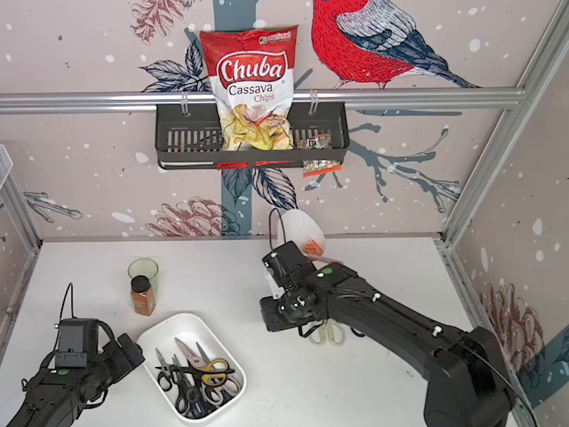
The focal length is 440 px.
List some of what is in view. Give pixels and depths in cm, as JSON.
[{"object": "green glass cup", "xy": [141, 267], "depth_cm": 109.7}, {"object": "red sweet pepper spice bottle", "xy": [143, 295], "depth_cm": 101.7}]
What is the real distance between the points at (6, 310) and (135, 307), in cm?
35.9
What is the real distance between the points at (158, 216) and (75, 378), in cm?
68.1
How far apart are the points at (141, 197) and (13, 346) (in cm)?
49.6
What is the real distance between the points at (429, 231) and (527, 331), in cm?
40.2
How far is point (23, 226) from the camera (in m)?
1.20
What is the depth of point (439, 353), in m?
0.51
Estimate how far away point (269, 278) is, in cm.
115.0
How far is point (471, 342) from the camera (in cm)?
51.4
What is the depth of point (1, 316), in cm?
112.5
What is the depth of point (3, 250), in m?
1.14
